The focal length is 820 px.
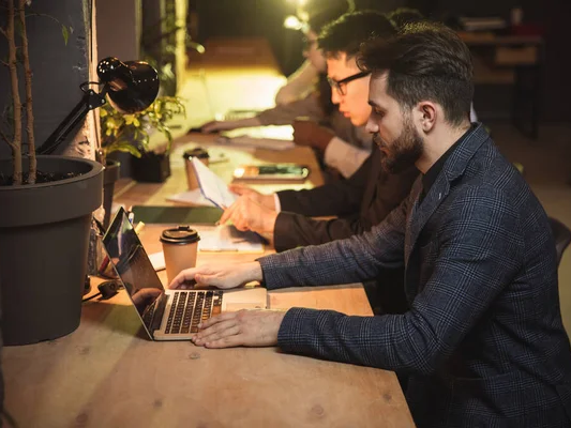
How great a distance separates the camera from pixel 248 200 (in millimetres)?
2395

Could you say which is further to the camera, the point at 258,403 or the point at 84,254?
the point at 84,254

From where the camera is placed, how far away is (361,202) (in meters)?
2.88

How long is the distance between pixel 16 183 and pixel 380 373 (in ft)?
2.53

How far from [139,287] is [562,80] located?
826 centimetres

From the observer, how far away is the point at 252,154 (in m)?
3.79

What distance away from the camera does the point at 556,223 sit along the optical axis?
2312 mm

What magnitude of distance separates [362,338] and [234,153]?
2.39 m

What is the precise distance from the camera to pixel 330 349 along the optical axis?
1.52 metres

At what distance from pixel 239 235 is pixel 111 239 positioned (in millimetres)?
859

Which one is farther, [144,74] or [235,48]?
[235,48]

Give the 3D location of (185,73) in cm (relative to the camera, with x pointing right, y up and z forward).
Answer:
(-84, 119, 688)

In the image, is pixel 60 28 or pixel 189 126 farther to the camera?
pixel 189 126

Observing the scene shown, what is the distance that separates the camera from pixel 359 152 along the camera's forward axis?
3396 mm

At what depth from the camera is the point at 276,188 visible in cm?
310

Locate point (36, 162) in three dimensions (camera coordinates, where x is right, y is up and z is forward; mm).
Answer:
(-525, 110, 1734)

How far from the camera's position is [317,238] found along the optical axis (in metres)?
2.39

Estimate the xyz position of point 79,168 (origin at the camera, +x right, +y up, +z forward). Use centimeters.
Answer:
(-43, 9, 170)

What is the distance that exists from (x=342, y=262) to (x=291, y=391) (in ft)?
2.10

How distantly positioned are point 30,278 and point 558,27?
27.7 ft

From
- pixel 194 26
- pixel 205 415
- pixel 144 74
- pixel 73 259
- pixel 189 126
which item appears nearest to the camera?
pixel 205 415

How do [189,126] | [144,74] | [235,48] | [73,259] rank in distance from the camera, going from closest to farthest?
[73,259] → [144,74] → [189,126] → [235,48]

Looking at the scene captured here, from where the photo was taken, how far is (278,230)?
7.69 feet
